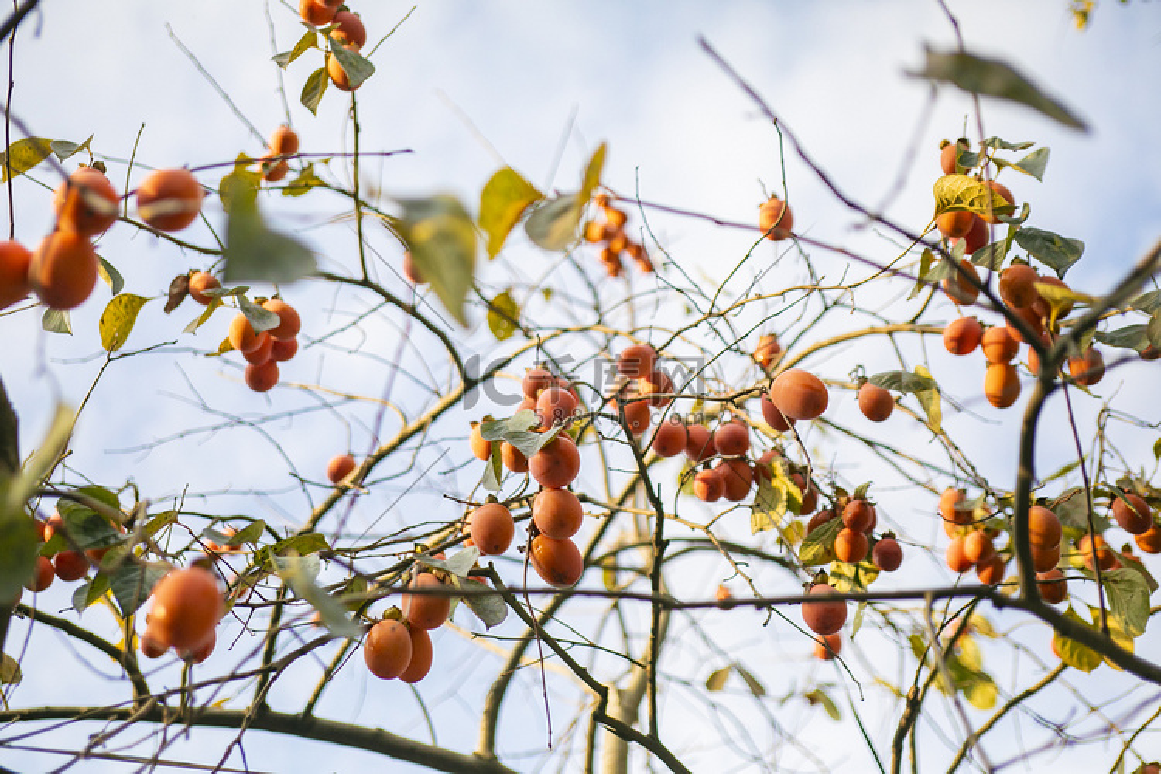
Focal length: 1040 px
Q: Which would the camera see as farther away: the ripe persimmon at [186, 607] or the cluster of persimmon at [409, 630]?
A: cluster of persimmon
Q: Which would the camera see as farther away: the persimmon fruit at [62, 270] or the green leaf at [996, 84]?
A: persimmon fruit
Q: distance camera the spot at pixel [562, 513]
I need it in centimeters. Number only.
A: 108.1
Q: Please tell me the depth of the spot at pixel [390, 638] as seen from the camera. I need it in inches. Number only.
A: 41.3
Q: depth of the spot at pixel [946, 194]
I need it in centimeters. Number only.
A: 116.9
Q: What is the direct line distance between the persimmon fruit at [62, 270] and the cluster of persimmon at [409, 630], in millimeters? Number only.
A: 515
